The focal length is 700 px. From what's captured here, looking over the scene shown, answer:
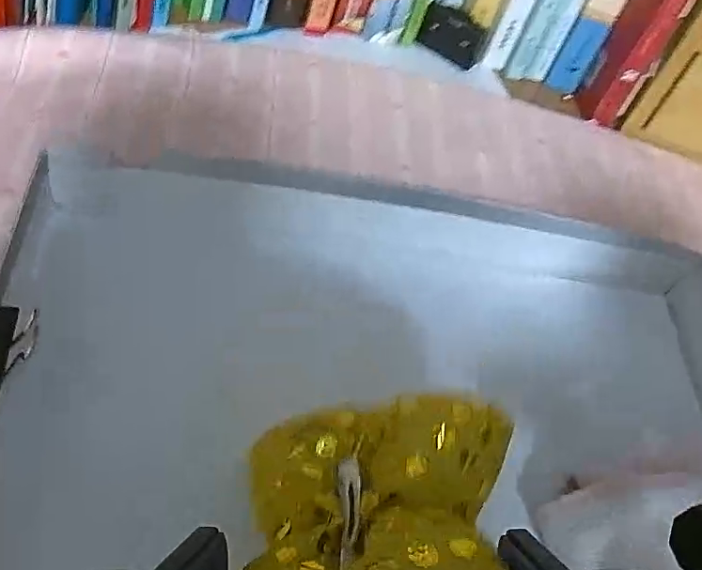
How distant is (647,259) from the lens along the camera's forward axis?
312mm

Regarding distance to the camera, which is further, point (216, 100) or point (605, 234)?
point (216, 100)

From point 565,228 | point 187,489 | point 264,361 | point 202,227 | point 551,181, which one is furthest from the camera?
point 551,181

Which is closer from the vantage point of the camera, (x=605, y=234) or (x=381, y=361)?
(x=381, y=361)

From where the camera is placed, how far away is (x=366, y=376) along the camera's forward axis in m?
0.253

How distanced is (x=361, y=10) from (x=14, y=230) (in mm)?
263

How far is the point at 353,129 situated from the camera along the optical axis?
0.348m

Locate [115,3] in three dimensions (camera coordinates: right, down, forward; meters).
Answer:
(-0.128, -0.157, 0.349)

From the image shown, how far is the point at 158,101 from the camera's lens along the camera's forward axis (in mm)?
322

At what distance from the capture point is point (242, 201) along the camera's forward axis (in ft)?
0.887

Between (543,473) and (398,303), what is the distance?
0.086 metres

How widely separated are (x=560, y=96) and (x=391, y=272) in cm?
23.4

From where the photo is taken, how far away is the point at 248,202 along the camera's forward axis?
271 mm

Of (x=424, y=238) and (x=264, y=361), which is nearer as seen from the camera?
(x=264, y=361)

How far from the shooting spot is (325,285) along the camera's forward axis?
27.1cm

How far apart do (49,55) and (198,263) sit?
0.158m

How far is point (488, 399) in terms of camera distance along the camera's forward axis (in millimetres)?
262

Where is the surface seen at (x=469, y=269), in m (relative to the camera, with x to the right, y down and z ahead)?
(0.050, -0.007, 0.297)

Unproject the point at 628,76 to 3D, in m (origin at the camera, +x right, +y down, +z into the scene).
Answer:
(0.168, -0.132, 0.396)

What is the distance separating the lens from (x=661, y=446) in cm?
27.2

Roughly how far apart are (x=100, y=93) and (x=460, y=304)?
0.196 meters

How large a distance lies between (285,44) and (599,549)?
315mm

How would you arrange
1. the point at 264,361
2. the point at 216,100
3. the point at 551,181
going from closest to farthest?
the point at 264,361 → the point at 216,100 → the point at 551,181
